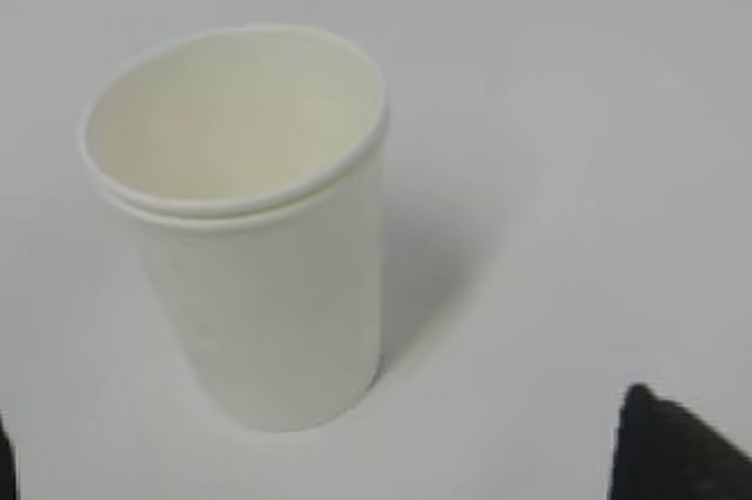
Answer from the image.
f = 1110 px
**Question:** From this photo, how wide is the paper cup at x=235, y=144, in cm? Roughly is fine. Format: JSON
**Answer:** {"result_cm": 6}

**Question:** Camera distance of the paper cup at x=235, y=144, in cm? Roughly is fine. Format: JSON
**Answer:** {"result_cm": 30}

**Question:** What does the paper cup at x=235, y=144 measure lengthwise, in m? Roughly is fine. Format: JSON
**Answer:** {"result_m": 0.10}

